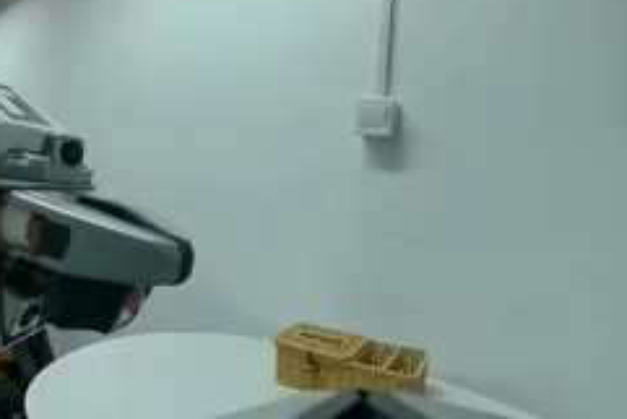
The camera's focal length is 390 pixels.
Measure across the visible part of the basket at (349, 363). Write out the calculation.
Actual span: about 32.5 cm
Opposite edges: (273, 357), (427, 360)
Span in the image = sqrt((427 - 273)^2 + (360 - 357)^2) = 154 px
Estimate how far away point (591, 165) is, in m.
0.76
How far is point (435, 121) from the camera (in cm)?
88.7
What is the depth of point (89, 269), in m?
0.20
